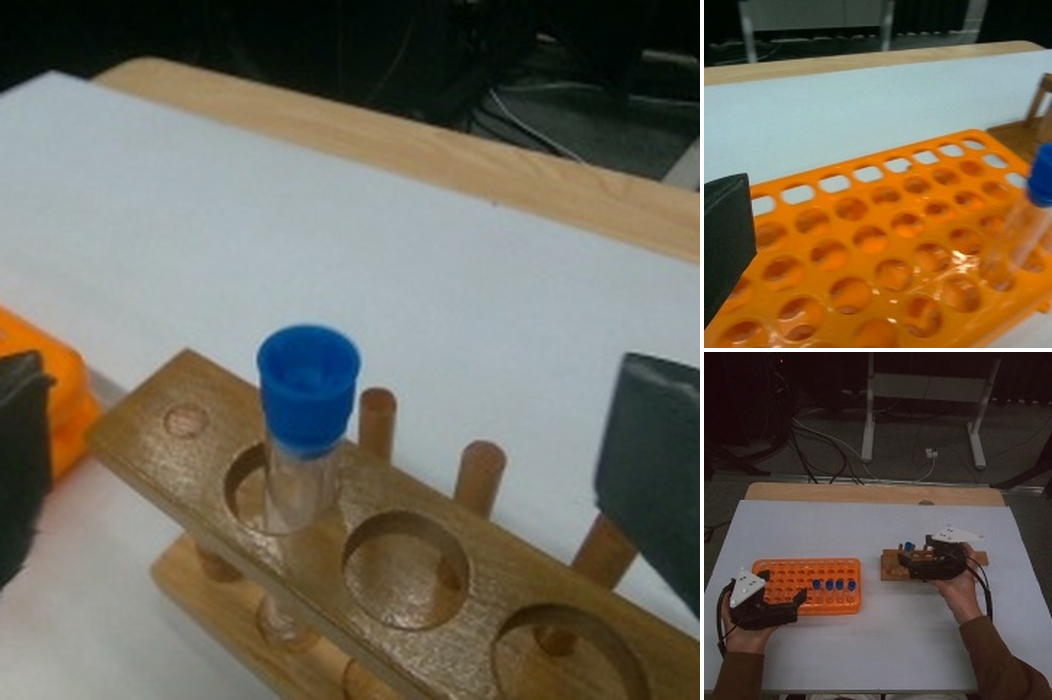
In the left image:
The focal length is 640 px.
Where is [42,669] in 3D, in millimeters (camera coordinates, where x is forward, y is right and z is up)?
(181, -94, -98)

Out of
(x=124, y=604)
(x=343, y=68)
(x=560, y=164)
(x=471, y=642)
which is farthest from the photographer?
(x=343, y=68)

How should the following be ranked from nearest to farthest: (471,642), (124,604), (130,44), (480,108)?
(471,642) → (124,604) → (130,44) → (480,108)

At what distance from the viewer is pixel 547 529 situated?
0.22m

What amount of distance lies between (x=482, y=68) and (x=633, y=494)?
1877 mm

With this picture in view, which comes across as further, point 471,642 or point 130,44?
point 130,44

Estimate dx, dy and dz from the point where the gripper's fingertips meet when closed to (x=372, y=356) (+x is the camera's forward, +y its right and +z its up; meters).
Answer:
(0.161, 0.016, 0.003)

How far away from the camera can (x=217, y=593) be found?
0.18m

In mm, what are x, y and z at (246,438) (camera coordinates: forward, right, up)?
(137, -23, -19)

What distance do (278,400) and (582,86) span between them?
2066 millimetres

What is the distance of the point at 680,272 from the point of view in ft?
1.02

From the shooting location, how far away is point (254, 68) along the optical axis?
1.56 metres

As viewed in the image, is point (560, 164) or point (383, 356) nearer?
point (383, 356)

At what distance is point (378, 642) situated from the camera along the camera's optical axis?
10.9cm

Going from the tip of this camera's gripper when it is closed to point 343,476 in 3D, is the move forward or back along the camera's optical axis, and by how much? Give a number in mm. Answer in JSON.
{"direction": "forward", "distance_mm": 19}

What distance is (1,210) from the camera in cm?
36.2

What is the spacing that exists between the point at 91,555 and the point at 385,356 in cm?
14.0

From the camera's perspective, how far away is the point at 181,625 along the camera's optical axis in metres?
0.19

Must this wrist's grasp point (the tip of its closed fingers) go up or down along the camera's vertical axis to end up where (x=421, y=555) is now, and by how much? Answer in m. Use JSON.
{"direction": "down", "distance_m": 0.034}

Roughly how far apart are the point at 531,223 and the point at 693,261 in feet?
0.27

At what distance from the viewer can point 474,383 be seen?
26.3 cm

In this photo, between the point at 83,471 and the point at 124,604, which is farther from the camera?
the point at 83,471

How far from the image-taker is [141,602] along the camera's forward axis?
0.647ft

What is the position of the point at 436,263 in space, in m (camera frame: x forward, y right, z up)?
(0.317, 0.041, 0.042)

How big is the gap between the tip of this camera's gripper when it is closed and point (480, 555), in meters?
0.04

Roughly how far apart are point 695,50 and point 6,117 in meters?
2.01

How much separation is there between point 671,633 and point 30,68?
1427mm
